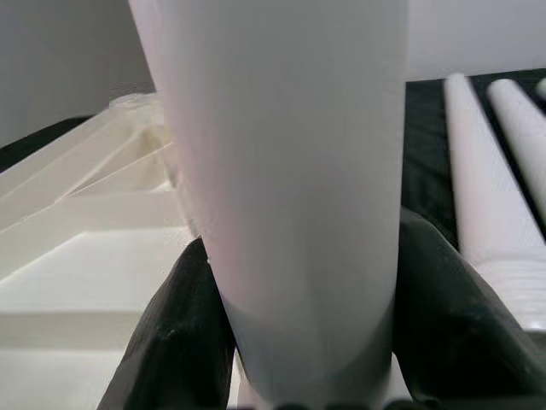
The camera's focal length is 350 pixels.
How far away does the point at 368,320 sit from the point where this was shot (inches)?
2.4
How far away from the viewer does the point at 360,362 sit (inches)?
2.5
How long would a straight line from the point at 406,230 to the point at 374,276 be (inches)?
0.6
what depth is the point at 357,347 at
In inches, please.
2.4
